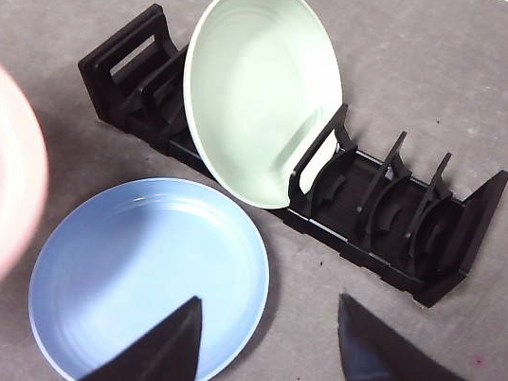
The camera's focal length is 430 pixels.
fingertips to the black plate rack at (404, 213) under 60 cm? (Y/N)
Y.

The blue plate at (151, 244): how far in front of the fingers, along the direction the hand points?
25.9 cm.

Should the end effector go left or right so it's aligned with the pink plate at (3, 154)?
Left.

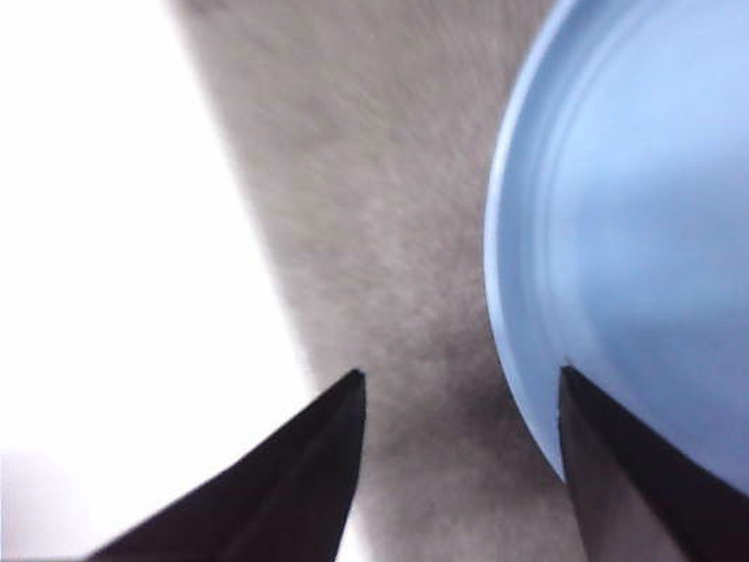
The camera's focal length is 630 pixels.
fingertips to the blue plate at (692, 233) under 20 cm? (Y/N)
Y.

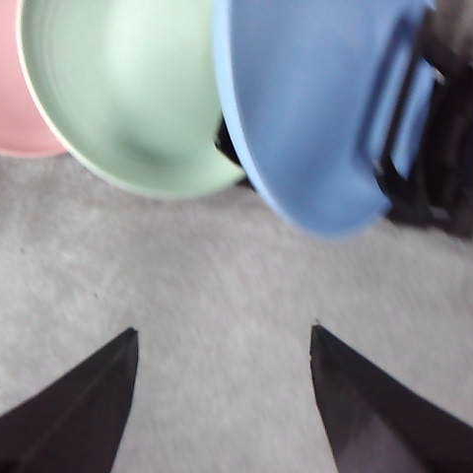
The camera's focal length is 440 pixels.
fingertips to the blue plate at (310, 71) under 7 cm? (Y/N)
N.

